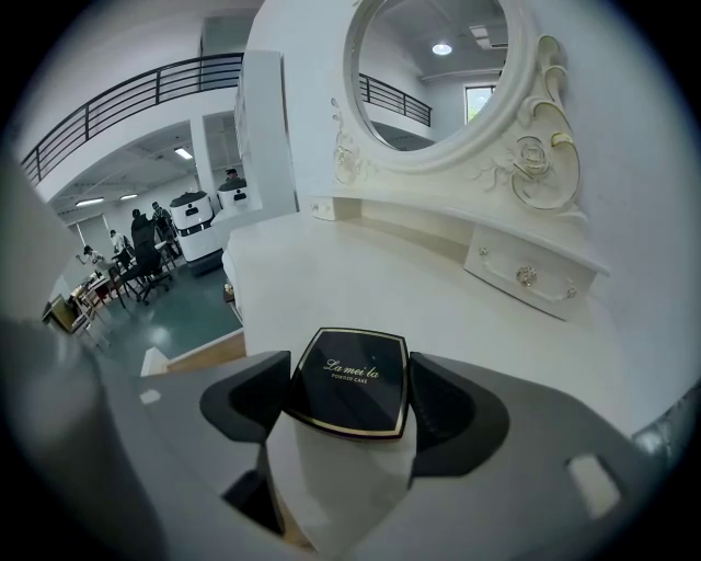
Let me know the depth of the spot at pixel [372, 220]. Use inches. 19.0 in.
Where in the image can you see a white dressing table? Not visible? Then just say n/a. [360, 274]
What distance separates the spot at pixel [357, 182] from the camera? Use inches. 19.8 in.
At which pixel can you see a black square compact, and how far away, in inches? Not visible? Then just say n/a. [352, 384], 3.7 in
